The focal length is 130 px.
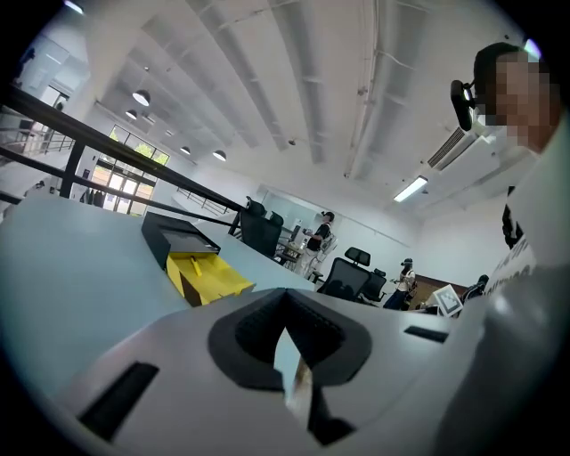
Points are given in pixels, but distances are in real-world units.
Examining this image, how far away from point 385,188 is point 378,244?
1866mm

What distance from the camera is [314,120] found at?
278.5cm

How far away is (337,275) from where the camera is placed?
1.626 metres

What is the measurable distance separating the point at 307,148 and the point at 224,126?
9.847 ft

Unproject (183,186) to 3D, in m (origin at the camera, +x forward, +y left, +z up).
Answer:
(0.739, 0.655, 0.258)

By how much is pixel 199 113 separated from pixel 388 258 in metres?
7.771

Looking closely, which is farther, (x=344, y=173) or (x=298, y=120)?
(x=344, y=173)

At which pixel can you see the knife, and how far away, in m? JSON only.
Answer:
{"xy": [194, 264], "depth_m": 0.380}

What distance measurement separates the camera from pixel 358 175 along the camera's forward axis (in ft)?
12.949

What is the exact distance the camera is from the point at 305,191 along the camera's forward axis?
4.541 meters

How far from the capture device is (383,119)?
183.7 cm

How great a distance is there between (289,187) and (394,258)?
426.6 centimetres

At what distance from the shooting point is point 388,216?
3.811 metres

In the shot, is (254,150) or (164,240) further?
(254,150)

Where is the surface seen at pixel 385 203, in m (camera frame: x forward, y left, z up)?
(3.894, -3.372, 0.764)

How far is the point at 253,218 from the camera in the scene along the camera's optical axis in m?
1.383

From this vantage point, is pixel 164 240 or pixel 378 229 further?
pixel 378 229

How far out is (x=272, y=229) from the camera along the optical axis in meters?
1.852
